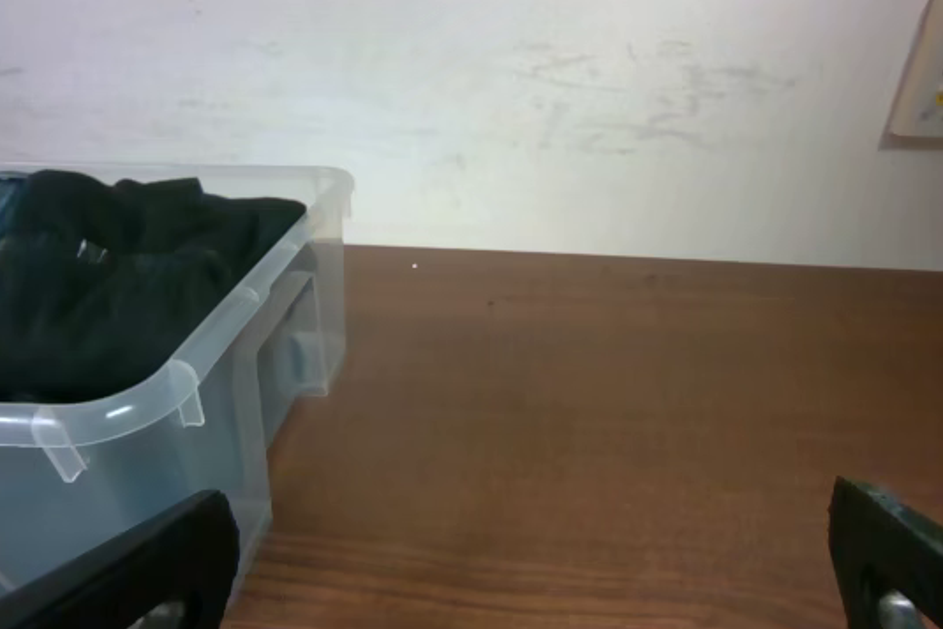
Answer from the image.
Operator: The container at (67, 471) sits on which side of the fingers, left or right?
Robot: Left
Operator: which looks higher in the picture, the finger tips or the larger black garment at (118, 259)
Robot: The larger black garment at (118, 259)
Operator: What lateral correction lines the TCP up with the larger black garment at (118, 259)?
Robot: Left 7.0 in
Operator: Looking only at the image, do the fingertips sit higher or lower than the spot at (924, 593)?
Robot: Higher
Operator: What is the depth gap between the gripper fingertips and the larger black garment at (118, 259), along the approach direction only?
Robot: About 6.8 in
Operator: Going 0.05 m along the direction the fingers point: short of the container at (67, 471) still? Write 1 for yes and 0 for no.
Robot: 1
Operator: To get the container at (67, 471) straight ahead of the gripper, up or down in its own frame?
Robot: Down
